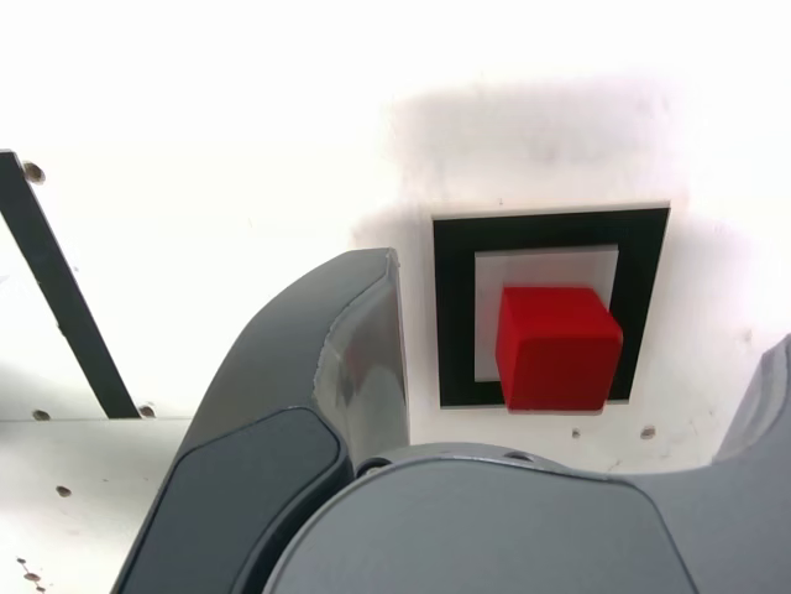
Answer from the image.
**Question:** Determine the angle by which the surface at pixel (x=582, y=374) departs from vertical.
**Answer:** Around 89 degrees.

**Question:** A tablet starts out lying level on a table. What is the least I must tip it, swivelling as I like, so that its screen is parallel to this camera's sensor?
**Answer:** Around 30 degrees.

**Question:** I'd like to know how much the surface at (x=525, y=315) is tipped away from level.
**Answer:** Around 89 degrees.

